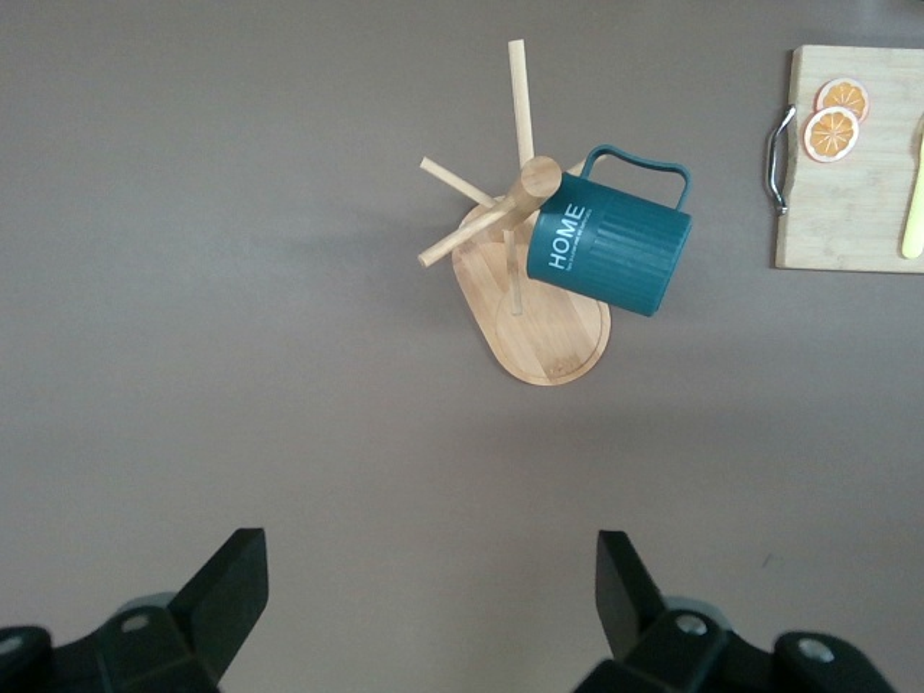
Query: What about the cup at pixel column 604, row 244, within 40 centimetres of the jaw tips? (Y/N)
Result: Y
